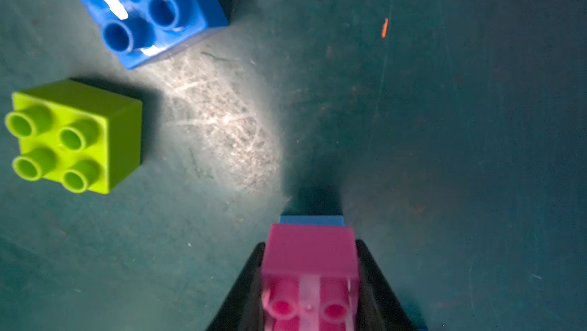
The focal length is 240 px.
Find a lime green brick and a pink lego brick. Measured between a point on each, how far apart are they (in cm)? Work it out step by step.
Lime green brick: pixel (75, 124), depth ≈ 8.1 cm
Pink lego brick: pixel (310, 264), depth ≈ 7.6 cm
Offset across the image ≈ 8.9 cm
Depth offset = 8.1 − 7.6 = 0.5 cm
Total distance = √(offset across the image² + depth offset²) = √(8.9² + 0.5²) = 8.9 cm
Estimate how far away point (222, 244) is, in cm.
12.7
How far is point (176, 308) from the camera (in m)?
0.145
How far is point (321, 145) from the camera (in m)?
0.106
